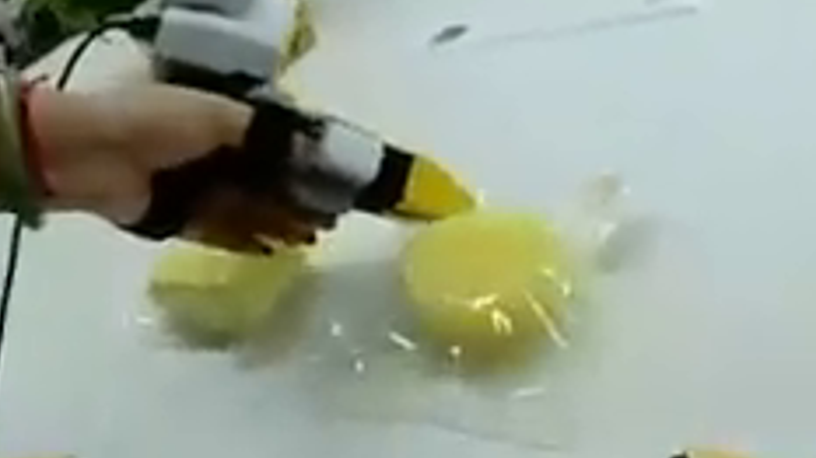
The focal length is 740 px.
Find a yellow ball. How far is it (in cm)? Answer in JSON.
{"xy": [492, 270], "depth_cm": 32.9}
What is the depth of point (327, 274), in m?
0.458
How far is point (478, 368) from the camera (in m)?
0.332
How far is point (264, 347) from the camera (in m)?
0.418
